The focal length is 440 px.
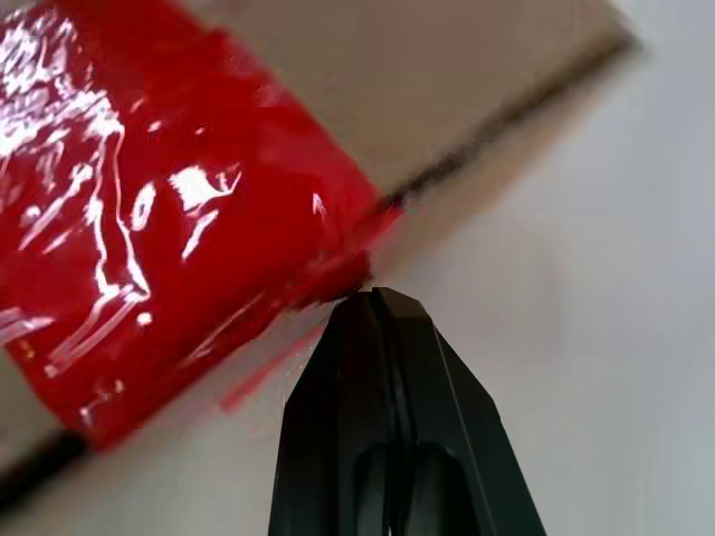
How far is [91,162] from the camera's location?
68 millimetres

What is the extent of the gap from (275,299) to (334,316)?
0.014 metres

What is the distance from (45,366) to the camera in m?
0.062

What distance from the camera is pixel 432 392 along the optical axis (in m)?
0.064

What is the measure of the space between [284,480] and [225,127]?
0.175 feet

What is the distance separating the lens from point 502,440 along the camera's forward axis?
6.1 cm

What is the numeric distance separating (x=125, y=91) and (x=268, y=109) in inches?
0.94

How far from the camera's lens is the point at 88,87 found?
72 millimetres

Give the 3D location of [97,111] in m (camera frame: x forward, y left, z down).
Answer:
(0.071, 0.042, -0.025)

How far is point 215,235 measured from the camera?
6.5 cm

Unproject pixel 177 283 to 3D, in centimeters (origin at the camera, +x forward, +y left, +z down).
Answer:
(6.4, 2.6, 0.2)

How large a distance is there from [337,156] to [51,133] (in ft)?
0.154

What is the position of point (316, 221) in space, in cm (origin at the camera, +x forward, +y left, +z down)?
(6.8, 0.5, -0.7)

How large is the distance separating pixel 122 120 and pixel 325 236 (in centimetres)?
3.8

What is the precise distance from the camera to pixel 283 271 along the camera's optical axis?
6.7 cm

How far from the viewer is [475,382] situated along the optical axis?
68 millimetres

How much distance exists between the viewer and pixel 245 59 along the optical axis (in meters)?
0.075
